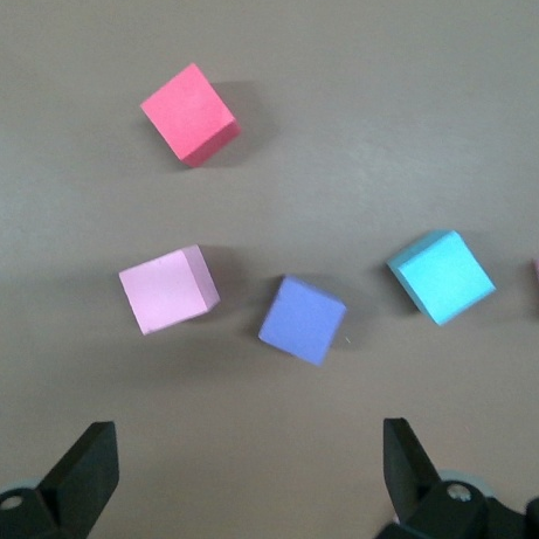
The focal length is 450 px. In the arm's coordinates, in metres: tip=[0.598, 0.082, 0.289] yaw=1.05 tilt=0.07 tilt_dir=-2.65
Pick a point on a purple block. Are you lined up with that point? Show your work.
Purple block: at (305, 316)
Going straight down, the gripper lands at: (282, 307)
Offset right in the picture ≈ 0.021 m
Offset up in the picture ≈ -0.008 m
Picture right, in the arm's axes = (cos(yaw), sin(yaw)) = (cos(1.05), sin(1.05)) = (0.498, 0.867)
Picture up, in the arm's axes = (-sin(yaw), cos(yaw)) = (-0.867, 0.498)
Move = offset right * picture right + offset up * picture up = 0.021 * (0.498, 0.867) + (-0.008) * (-0.867, 0.498) = (0.017, 0.014) m
Goal = tip + move = (0.598, 0.082) + (0.017, 0.014) = (0.615, 0.096) m
Distance to move = sqrt(0.017^2 + 0.014^2) = 0.022 m
Lined up (within 0.02 m)? 0.022 >= 0.02, so no
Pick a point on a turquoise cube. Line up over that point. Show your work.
Turquoise cube: at (437, 269)
Going straight down, the gripper lands at: (282, 307)
Offset right in the picture ≈ 0.135 m
Offset up in the picture ≈ 0.032 m
Picture right, in the arm's axes = (cos(yaw), sin(yaw)) = (cos(1.05), sin(1.05)) = (0.498, 0.867)
Picture up, in the arm's axes = (-sin(yaw), cos(yaw)) = (-0.867, 0.498)
Move = offset right * picture right + offset up * picture up = 0.135 * (0.498, 0.867) + 0.032 * (-0.867, 0.498) = (0.039, 0.133) m
Goal = tip + move = (0.598, 0.082) + (0.039, 0.133) = (0.637, 0.215) m
Distance to move = sqrt(0.039^2 + 0.133^2) = 0.139 m
Lined up before moving (within 0.02 m)? 0.139 >= 0.02, so no
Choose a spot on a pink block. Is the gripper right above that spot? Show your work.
Pink block: at (186, 109)
Going straight down, the gripper lands at: (282, 307)
Offset right in the picture ≈ -0.079 m
Offset up in the picture ≈ 0.172 m
Picture right, in the arm's axes = (cos(yaw), sin(yaw)) = (cos(1.05), sin(1.05)) = (0.498, 0.867)
Picture up, in the arm's axes = (-sin(yaw), cos(yaw)) = (-0.867, 0.498)
Move = offset right * picture right + offset up * picture up = -0.079 * (0.498, 0.867) + 0.172 * (-0.867, 0.498) = (-0.188, 0.017) m
Goal = tip + move = (0.598, 0.082) + (-0.188, 0.017) = (0.410, 0.099) m
Distance to move = sqrt((-0.188)^2 + 0.017^2) = 0.189 m
Lined up (within 0.02 m)? 0.189 >= 0.02, so no
